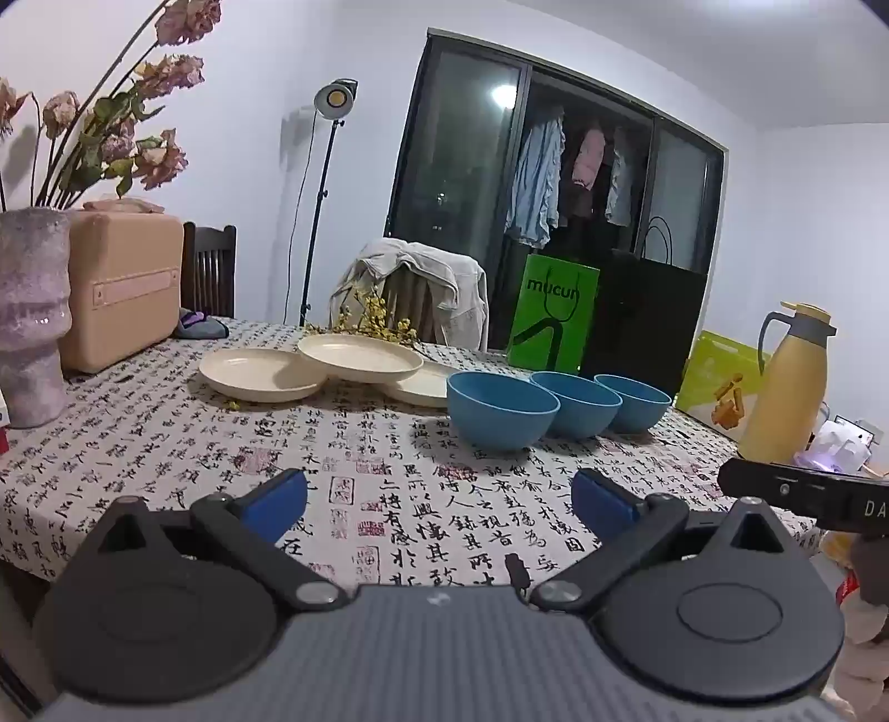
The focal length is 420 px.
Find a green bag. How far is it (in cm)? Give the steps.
Position in the image: (554, 309)
Opposite edges: (516, 308), (591, 324)
Size in pixels = sqrt((591 - 516)^2 + (324 - 308)^2) = 77 px
Real size ≈ 18.9 cm
Distance = focal length * real size / size in pixels = 420 * 18.9 / 77 = 103.1 cm
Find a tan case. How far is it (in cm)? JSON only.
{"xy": [125, 266], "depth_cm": 50.1}
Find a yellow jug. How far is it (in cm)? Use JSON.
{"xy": [794, 379], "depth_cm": 52.4}
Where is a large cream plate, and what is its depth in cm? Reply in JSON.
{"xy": [248, 374], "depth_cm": 61.2}
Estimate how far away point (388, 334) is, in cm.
87.2
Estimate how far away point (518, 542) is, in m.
0.357
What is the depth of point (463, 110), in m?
2.204
